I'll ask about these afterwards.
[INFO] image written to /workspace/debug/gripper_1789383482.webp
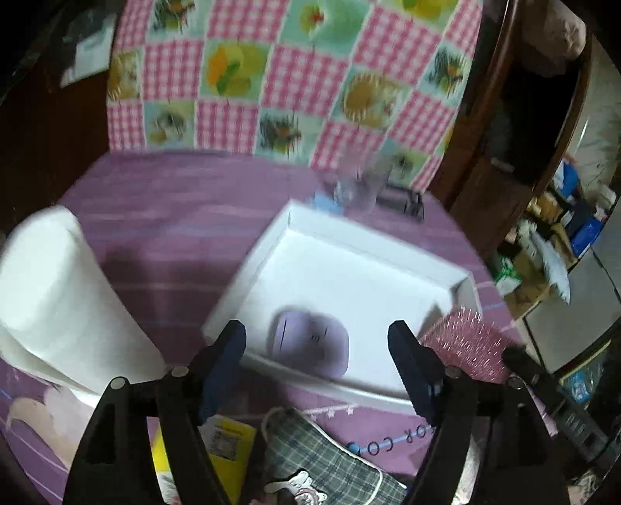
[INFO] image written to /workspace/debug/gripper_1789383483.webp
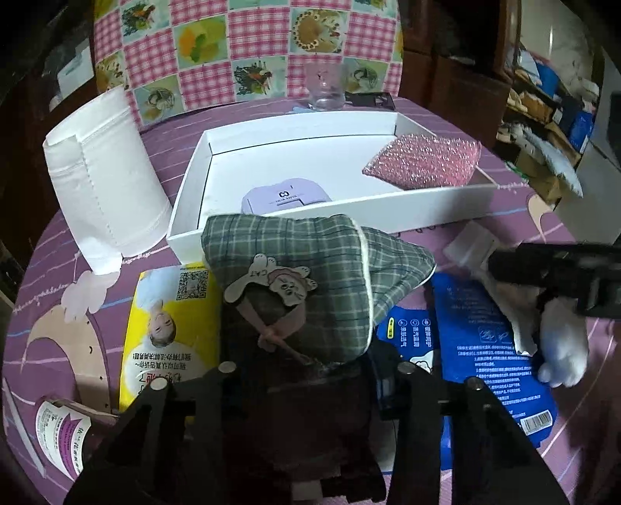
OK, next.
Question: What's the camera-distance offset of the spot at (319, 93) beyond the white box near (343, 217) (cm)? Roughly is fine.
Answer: 24 centimetres

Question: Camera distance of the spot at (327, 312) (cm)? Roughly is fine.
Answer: 9 centimetres

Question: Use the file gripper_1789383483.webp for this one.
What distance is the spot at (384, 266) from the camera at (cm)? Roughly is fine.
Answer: 11 centimetres

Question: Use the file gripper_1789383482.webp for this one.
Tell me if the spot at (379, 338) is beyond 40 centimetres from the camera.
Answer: no

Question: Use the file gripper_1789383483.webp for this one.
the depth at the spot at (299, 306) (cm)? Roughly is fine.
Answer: 9 centimetres

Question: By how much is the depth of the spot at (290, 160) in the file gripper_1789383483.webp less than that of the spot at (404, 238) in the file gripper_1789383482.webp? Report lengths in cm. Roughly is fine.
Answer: 11 centimetres

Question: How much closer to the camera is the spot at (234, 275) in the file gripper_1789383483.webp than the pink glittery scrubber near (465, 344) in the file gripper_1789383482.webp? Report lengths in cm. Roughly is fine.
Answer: 10 centimetres

